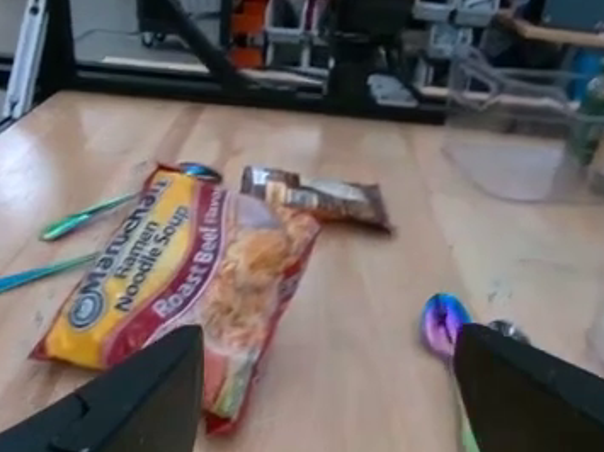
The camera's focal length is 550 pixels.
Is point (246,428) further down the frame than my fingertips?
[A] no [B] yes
B
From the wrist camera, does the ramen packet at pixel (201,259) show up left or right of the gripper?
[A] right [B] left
B
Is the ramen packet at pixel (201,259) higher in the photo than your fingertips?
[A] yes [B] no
A
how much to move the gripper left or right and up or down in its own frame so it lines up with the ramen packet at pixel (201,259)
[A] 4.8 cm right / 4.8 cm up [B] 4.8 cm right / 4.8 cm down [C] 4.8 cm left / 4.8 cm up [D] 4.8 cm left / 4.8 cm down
D
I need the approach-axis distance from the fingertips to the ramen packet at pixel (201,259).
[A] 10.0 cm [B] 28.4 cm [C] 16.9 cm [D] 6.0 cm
C
